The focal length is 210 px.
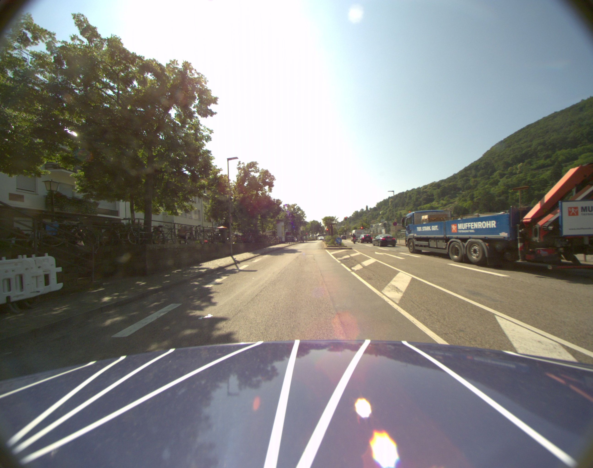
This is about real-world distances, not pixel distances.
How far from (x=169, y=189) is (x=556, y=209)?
15.1 meters

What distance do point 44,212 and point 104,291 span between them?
652 inches

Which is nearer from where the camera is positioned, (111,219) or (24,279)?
(24,279)

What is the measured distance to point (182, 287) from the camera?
6.91m

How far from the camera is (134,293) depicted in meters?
5.96

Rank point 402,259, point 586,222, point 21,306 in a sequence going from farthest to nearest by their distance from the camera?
point 402,259 > point 586,222 > point 21,306

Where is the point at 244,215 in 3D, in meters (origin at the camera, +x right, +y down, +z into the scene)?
(-5.88, -2.34, 23.05)

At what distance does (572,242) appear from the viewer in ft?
19.8

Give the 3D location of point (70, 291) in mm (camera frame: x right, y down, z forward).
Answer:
(-6030, 1469, 5526)

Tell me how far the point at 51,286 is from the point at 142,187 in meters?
6.42

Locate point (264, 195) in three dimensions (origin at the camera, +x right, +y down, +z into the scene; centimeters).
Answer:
(-407, -500, 2542)

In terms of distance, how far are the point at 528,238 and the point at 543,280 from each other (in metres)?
1.41

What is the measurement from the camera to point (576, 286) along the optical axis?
5.94 m

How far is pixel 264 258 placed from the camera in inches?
593

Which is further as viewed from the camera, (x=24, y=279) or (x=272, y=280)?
(x=272, y=280)

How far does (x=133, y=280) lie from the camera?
25.5 feet

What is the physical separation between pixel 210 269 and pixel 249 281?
3.07 metres

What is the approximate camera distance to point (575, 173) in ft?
21.0

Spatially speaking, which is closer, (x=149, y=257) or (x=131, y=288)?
(x=131, y=288)

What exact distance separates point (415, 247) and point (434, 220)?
97.5 inches

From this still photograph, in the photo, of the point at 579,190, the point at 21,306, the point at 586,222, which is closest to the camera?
the point at 21,306

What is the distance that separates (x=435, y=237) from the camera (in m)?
11.9

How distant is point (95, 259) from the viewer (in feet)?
24.8
